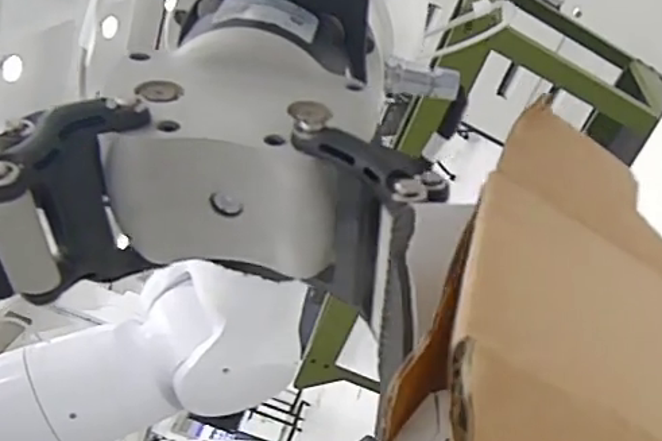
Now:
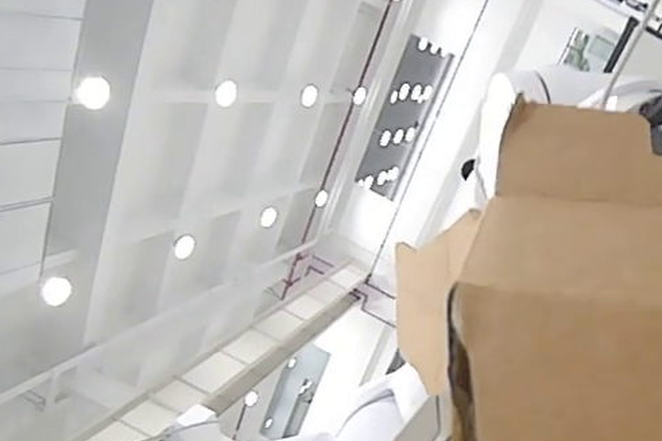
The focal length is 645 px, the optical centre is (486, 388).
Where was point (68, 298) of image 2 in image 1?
out of view
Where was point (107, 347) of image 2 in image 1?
out of view
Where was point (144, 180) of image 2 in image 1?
out of view
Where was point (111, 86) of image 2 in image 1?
out of view
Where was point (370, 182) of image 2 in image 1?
out of view
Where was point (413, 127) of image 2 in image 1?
out of view
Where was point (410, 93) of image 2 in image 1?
out of view
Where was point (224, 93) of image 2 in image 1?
out of view
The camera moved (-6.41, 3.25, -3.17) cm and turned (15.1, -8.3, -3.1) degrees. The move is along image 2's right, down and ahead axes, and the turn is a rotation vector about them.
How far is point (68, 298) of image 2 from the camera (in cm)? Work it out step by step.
In image 1: out of view, so can't triangulate
Estimated depth ≈ 529.7 cm
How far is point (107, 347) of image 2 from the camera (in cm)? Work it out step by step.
In image 1: out of view, so can't triangulate
Estimated depth ≈ 587.8 cm
